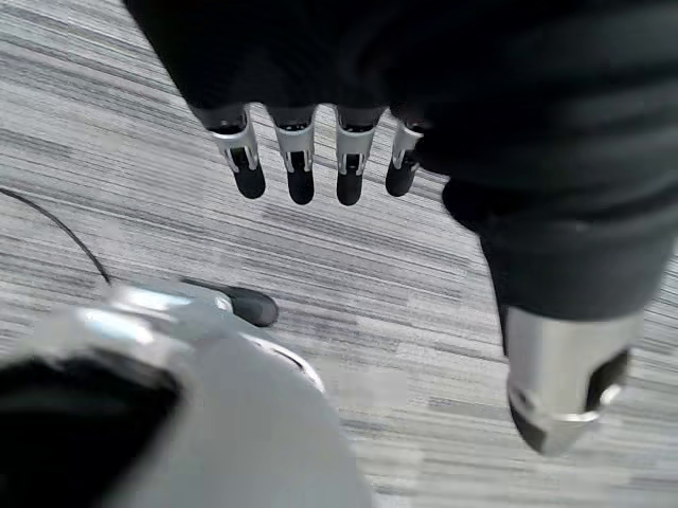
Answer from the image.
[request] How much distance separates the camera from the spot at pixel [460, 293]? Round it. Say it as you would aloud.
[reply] sixty-five centimetres
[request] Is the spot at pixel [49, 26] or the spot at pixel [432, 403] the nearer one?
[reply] the spot at pixel [49, 26]
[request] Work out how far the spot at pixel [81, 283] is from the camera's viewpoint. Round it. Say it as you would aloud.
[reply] forty-nine centimetres
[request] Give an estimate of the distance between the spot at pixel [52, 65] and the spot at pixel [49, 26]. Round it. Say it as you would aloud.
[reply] six centimetres
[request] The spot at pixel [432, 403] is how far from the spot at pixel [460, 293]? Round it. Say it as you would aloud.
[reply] twenty-three centimetres
